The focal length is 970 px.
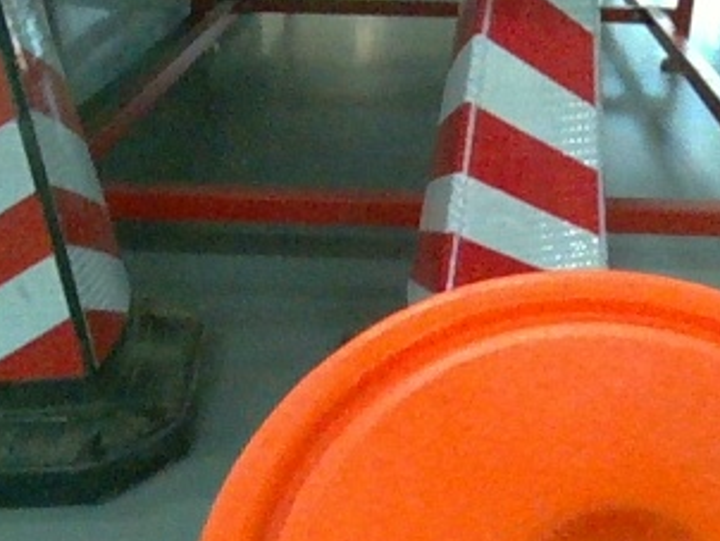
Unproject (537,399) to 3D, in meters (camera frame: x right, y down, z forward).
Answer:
(0.012, 0.009, 0.064)

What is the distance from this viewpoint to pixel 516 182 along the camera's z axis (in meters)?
0.958

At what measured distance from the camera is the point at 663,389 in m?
0.063

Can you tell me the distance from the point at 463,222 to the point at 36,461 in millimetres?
486

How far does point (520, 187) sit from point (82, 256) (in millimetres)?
450

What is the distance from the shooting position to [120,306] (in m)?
1.105

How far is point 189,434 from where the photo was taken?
1072 mm

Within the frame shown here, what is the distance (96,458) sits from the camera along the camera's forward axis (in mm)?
977

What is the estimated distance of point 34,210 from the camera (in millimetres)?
956

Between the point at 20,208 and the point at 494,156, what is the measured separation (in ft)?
1.495

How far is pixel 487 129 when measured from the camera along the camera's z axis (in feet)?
3.084

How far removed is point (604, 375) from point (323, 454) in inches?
0.78

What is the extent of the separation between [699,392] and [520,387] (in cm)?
1.2

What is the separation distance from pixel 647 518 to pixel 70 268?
967 millimetres

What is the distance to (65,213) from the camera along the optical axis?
3.233 feet

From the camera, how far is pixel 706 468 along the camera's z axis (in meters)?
0.062

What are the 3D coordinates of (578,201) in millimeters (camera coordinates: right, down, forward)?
(220, -70, 971)

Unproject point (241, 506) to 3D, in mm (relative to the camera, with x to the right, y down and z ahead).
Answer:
(-8, 16, 65)
